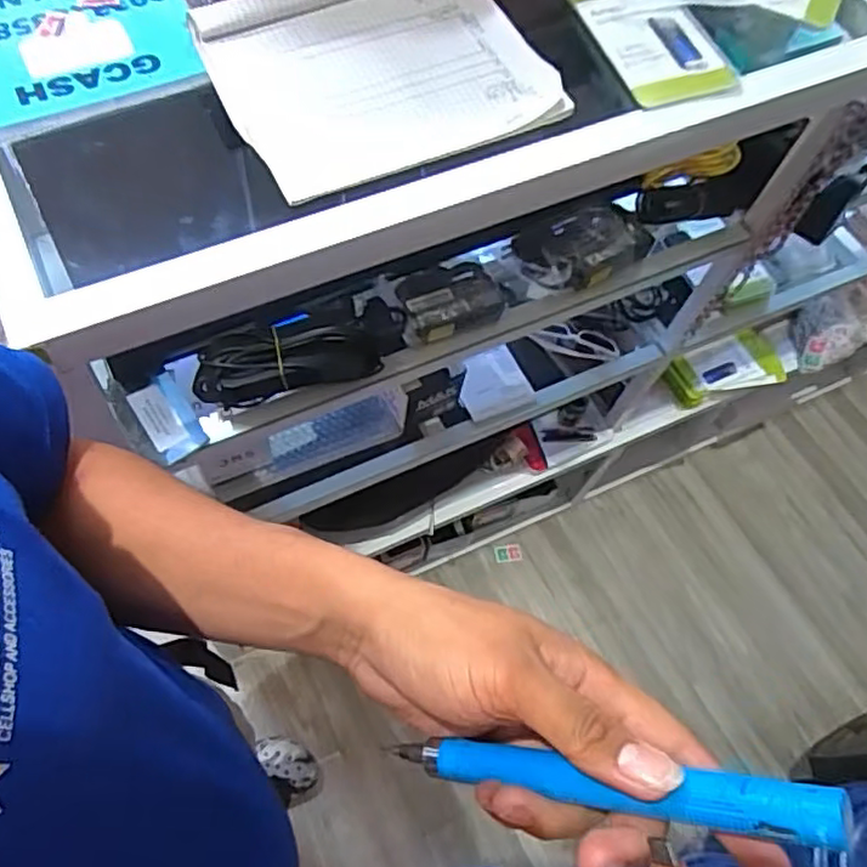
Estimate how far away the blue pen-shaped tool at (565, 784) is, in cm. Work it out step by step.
Edges: (395, 751), (853, 822)
True span across the view ≈ 18.0 cm
Apparent span = sqrt((853 - 395)^2 + (822 - 751)^2) = 463 px
Focal length ≈ 710 px
Depth = focal length * true span / apparent span = 710 * 18.0 / 463 = 27.6 cm
